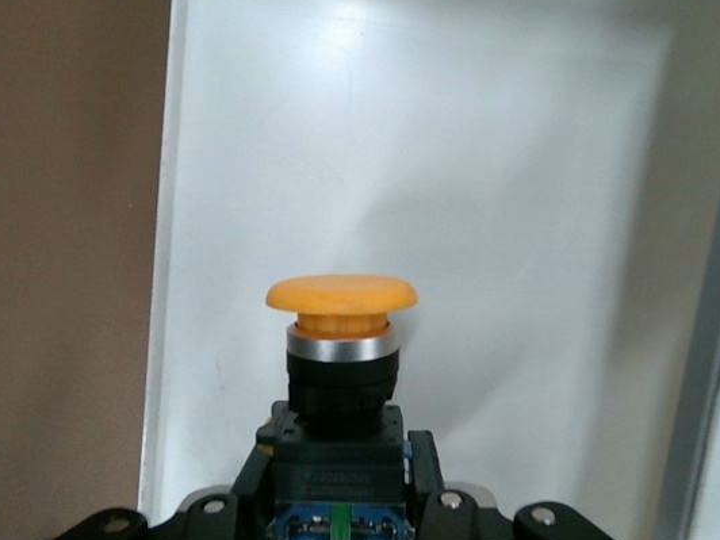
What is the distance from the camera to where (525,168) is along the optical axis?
0.666ft

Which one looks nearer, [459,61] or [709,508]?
[709,508]

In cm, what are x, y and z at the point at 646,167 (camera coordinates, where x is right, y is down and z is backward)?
(11.2, -4.0, -19.9)

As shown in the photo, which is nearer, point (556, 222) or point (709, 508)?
point (709, 508)

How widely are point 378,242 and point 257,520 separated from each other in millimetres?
116

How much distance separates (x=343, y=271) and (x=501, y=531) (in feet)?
0.40

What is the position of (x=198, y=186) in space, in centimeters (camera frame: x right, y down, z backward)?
(-6.6, -3.4, -21.5)

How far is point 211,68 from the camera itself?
207 millimetres

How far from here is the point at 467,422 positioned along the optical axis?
221mm

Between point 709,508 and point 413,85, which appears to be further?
point 413,85

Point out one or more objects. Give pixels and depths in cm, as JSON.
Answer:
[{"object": "white drawer floor", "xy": [512, 184], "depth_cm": 20.4}]

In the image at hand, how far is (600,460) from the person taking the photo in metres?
0.22

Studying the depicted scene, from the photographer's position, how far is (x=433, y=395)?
22.0 cm

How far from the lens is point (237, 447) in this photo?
0.747 feet

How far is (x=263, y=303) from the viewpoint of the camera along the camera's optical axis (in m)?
0.22

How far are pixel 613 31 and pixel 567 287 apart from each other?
0.328 feet

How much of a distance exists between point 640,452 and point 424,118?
0.17 m

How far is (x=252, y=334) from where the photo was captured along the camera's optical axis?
222 mm
